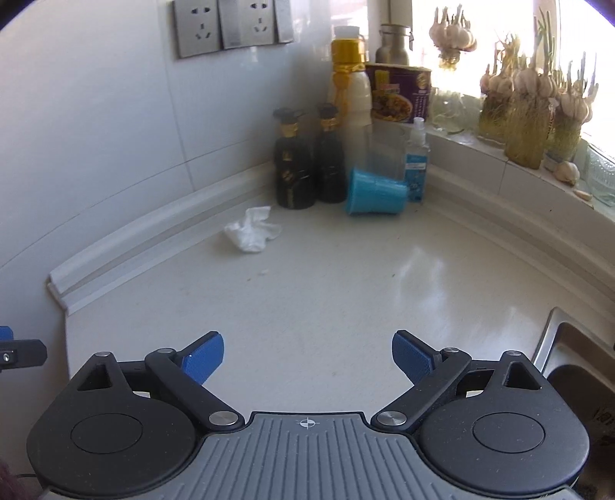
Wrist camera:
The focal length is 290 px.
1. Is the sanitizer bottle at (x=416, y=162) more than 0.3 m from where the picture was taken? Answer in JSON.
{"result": true}
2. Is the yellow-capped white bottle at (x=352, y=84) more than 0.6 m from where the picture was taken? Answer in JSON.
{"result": false}
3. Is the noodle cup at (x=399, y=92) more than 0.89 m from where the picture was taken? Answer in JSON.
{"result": false}
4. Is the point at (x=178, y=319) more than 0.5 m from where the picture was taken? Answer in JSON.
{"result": false}
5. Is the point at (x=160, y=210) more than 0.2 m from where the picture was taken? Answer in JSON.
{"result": true}
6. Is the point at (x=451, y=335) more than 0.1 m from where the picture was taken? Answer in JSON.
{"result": true}
